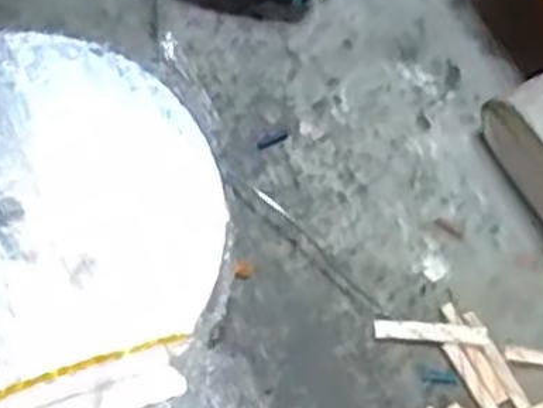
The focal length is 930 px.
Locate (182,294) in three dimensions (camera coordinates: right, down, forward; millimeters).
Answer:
(-23, 23, 241)

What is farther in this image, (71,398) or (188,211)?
(188,211)

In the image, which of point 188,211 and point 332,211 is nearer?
point 188,211

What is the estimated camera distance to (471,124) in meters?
0.305

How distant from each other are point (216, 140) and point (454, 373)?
96 mm

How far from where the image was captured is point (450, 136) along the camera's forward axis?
0.302m

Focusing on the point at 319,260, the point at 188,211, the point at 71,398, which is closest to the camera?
the point at 71,398

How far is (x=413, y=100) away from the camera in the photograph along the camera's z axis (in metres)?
0.304

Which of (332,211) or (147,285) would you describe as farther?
(332,211)

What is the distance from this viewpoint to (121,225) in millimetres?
248

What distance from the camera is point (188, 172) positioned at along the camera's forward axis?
26.1 centimetres

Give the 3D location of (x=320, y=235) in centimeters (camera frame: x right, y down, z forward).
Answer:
(1.4, 0.9, 28.3)

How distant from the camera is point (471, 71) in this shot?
31.1 centimetres

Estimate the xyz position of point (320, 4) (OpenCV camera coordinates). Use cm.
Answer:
(1.6, -6.6, 31.0)

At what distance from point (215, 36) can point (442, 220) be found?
0.302ft

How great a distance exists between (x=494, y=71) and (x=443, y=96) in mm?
20

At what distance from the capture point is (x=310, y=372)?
0.886 ft

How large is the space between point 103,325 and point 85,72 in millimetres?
78

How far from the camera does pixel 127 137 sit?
261mm

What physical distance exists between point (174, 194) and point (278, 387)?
0.205 ft

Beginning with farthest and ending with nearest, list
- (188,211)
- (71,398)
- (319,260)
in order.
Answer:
(319,260) → (188,211) → (71,398)

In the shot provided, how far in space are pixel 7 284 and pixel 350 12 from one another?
14.7 centimetres

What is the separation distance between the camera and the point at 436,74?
0.308m
